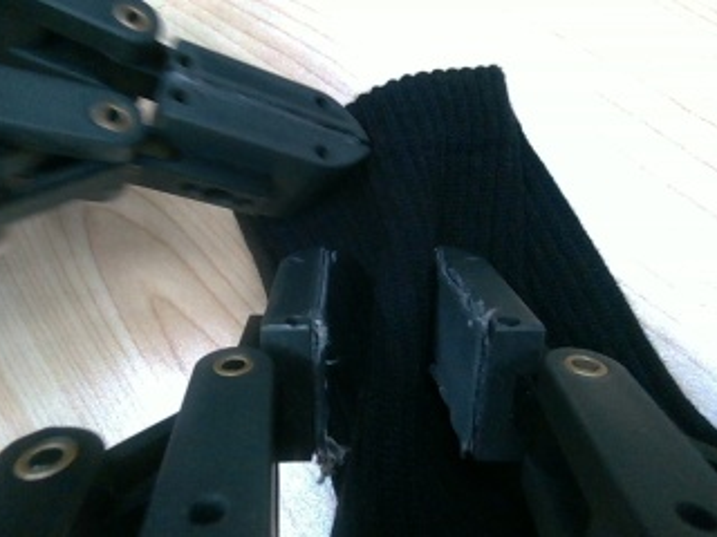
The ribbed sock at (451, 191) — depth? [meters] The camera sees the ribbed sock at (451, 191) at a depth of 0.103 m.
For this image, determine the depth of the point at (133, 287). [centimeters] From the viewpoint of this photo, the point at (133, 287) is 13.2 cm away.
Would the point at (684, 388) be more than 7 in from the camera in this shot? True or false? false
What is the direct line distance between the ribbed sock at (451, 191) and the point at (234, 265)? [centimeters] distance from the ribbed sock at (451, 191) to the point at (234, 265) is roughly 6.1 cm
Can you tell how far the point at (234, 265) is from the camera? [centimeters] The point at (234, 265) is at a depth of 12.9 cm.
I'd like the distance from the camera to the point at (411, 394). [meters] Looking through the camera, the point at (411, 394) is about 0.091 m away.
